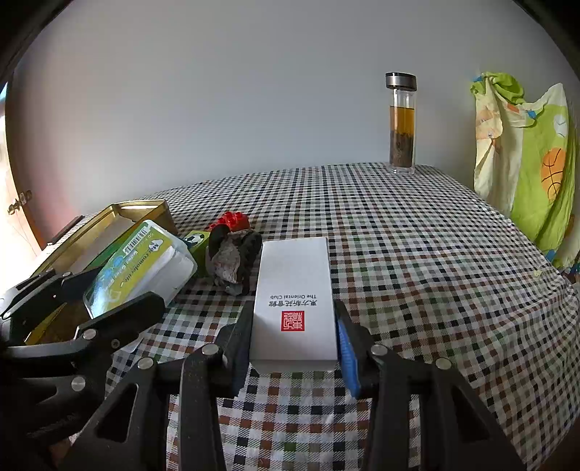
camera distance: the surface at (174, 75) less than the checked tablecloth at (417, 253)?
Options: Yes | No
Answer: No
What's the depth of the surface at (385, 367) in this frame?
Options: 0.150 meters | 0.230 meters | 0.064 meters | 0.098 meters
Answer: 0.064 meters
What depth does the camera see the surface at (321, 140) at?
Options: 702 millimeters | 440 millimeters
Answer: 440 millimeters
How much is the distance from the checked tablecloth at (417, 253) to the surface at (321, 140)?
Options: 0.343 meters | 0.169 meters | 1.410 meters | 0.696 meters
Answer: 0.343 meters
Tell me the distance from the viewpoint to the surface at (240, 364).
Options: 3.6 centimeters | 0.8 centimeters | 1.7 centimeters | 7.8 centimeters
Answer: 7.8 centimeters
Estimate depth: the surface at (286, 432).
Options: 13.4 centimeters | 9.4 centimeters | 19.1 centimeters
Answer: 9.4 centimeters
